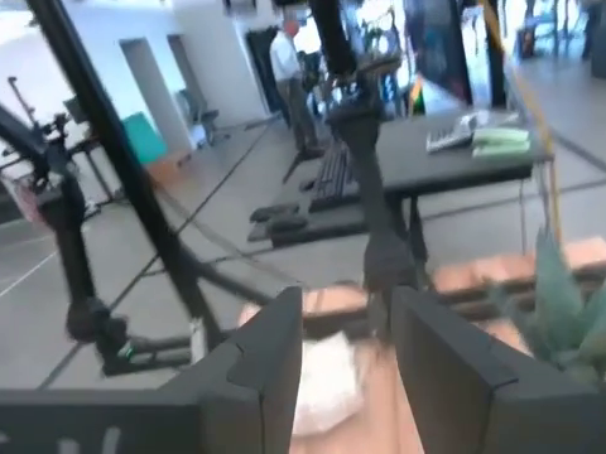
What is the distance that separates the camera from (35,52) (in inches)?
176.26

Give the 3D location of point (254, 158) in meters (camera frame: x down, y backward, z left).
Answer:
(-0.868, -5.171, 0.607)

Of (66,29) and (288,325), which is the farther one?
(66,29)

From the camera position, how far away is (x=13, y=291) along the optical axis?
376.9 centimetres

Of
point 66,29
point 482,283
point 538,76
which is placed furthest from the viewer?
point 538,76

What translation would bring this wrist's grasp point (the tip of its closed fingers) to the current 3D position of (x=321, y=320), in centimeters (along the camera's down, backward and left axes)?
(16.2, -67.5, -2.3)

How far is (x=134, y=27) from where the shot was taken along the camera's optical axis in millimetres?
5004

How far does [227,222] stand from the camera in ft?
12.148

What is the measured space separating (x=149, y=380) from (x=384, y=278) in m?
0.533

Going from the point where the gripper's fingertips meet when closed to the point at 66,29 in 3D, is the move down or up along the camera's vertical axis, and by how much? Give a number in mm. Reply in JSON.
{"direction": "up", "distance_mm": 285}

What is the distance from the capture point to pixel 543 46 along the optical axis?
5.124 metres

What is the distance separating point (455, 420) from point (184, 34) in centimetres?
594.9

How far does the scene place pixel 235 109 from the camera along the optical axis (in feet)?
18.557

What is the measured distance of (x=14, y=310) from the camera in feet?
11.094

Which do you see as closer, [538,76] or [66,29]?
[66,29]

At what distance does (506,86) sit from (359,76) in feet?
2.530

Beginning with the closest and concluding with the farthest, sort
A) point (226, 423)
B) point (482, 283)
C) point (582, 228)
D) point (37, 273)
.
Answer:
1. point (226, 423)
2. point (482, 283)
3. point (582, 228)
4. point (37, 273)

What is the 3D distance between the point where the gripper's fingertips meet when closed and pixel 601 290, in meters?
0.424

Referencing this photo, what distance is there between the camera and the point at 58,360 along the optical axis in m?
2.515

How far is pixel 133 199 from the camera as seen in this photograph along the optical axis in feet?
2.142

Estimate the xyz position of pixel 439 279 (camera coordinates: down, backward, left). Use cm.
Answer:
(10.6, -81.8, -27.8)

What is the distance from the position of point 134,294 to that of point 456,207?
8.161 ft

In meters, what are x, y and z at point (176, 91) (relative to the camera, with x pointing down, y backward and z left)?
(-1.773, -5.360, 1.652)

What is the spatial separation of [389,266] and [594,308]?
1.101 feet

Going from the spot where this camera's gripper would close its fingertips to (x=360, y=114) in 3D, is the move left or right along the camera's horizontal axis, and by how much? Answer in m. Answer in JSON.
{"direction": "right", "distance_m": 0.079}

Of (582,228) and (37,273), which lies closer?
(582,228)

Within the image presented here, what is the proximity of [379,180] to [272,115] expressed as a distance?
530.8 cm
